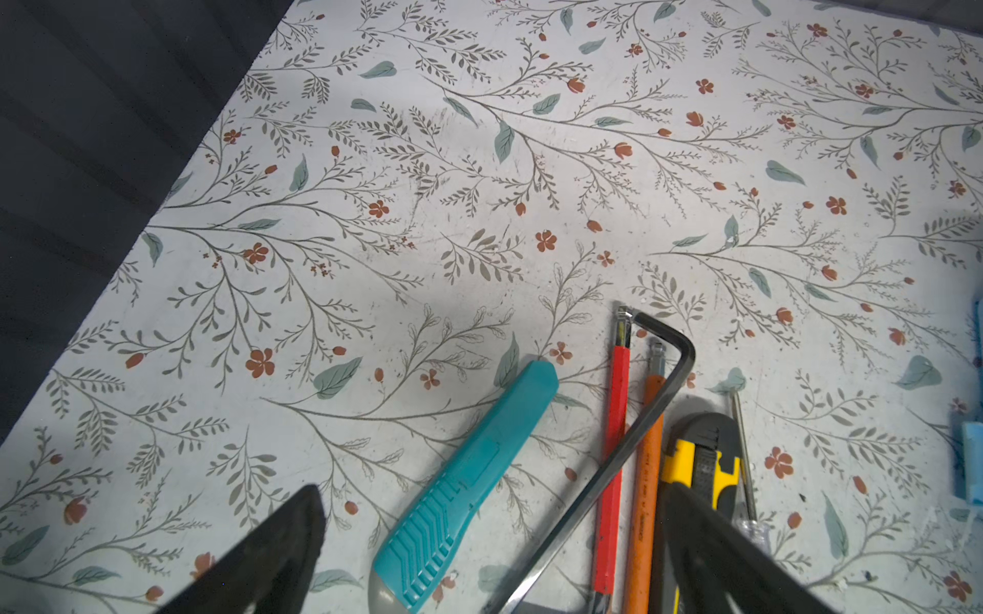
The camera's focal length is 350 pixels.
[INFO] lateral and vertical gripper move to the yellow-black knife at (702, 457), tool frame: 12.1 centimetres right, then 7.2 centimetres down
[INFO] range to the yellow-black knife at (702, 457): 19.7 centimetres
